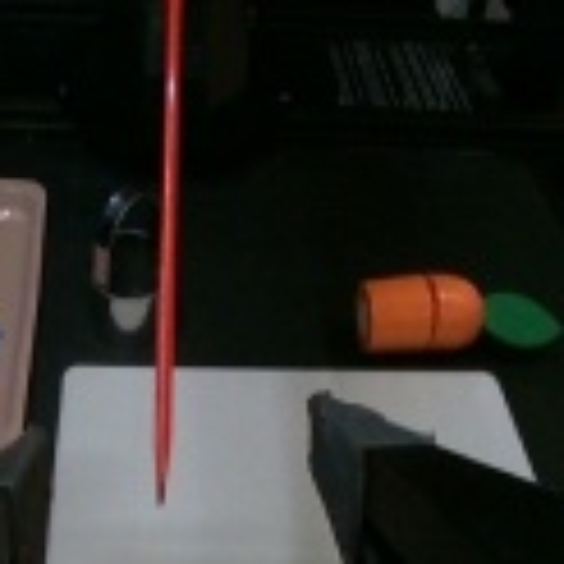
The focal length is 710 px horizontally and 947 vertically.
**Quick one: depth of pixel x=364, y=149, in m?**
The z-distance from the camera to pixel x=364, y=149 is 0.731 meters.

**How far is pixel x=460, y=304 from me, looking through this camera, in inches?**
The camera is separated from pixel x=460, y=304 by 21.1 inches.

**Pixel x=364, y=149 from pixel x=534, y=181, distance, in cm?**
The real-world distance between pixel x=364, y=149 and pixel x=534, y=181 is approximately 16.1 centimeters.

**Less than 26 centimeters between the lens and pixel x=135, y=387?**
no

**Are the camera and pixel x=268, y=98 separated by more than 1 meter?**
no

